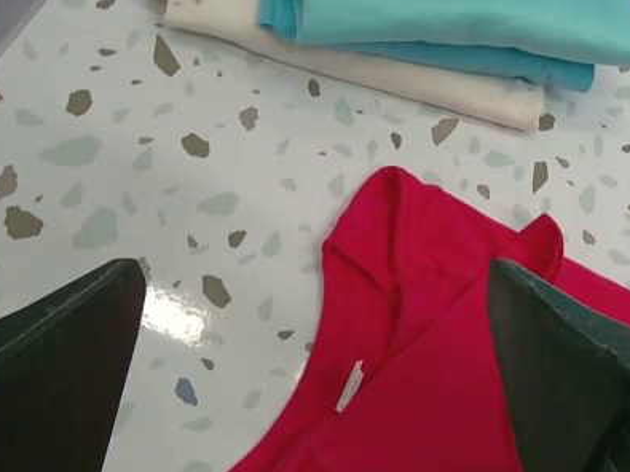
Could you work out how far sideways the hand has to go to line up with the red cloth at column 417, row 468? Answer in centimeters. 5 centimeters right
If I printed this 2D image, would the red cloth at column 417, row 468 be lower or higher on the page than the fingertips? lower
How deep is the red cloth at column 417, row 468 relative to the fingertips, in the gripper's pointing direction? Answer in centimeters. 2 centimeters
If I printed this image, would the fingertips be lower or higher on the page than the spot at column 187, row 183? lower
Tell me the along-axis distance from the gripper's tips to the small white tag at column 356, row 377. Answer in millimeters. 62 millimeters
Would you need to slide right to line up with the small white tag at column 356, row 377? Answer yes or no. yes
